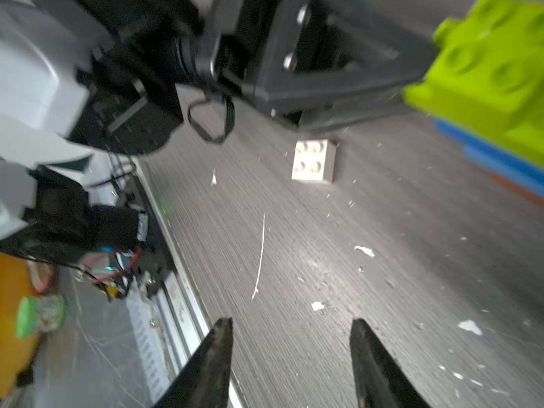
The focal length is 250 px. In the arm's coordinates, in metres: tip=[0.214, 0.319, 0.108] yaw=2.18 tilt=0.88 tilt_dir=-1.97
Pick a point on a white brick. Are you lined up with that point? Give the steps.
White brick: at (312, 161)
Going straight down, the gripper lands at: (386, 297)
Offset right in the image ≈ -0.050 m
Offset up in the image ≈ 0.098 m
Image right, in the arm's axes = (cos(yaw), sin(yaw)) = (cos(2.18), sin(2.18)) = (-0.572, 0.820)
Image up, in the arm's axes = (-sin(yaw), cos(yaw)) = (-0.820, -0.572)
Move = offset right × image right + offset up × image up = -0.050 × (-0.572, 0.820) + 0.098 × (-0.820, -0.572) = (-0.052, -0.097) m
Target = tip + move = (0.214, 0.319) + (-0.052, -0.097) = (0.162, 0.222) m
Length of the move = √((-0.052)² + (-0.097)²) = 0.110 m
Lined up (within 0.02 m)? 0.110 ≥ 0.02, so no
